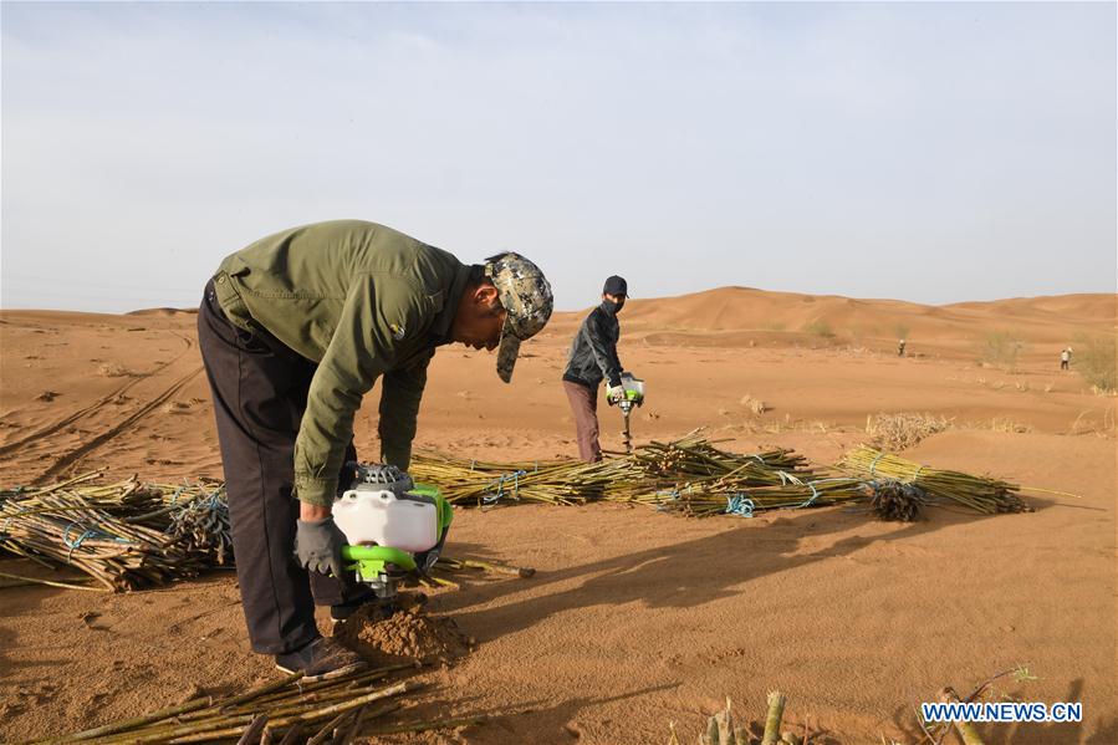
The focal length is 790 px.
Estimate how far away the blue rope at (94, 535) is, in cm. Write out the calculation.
Opposite edges: (63, 542), (129, 540)
Actual size ≈ 30.1 cm
Apparent size = √((129 − 63)² + (542 − 540)²) = 66 px
Depth = focal length × actual size / apparent size = 790 × 30.1 / 66 = 360.3 cm
